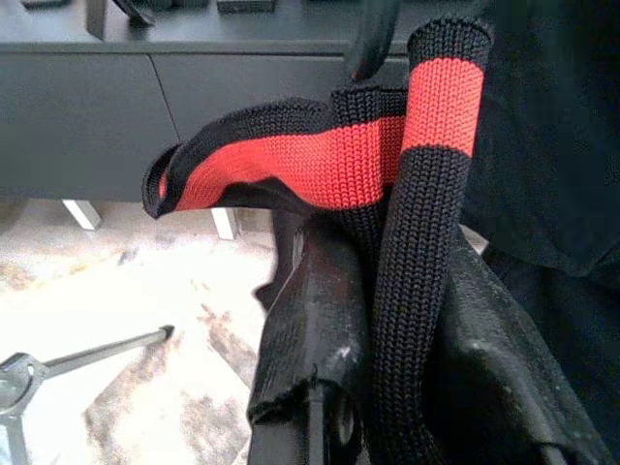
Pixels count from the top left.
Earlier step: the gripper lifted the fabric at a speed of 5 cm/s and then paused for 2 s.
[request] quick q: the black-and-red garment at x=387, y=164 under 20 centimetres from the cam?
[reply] yes
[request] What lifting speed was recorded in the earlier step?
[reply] 5 cm/s
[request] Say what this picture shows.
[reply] A black gripper is holding black knitted fabric with a red stripe, above a pale patterned floor.
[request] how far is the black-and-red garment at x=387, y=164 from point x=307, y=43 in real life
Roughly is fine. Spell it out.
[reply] fifty-four centimetres
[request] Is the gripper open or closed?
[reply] The gripper looks closed on the fabric.
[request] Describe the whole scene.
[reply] Dark gripper fingers reach up from the bottom of the view and hold ribbed black fabric with a wide red band, and more dark cloth hangs on the right. Behind it is a long dark grey piece of furniture with short white legs and some dark items on top. The floor is pale and mottled, with part of a metal base or stand at the lower left.
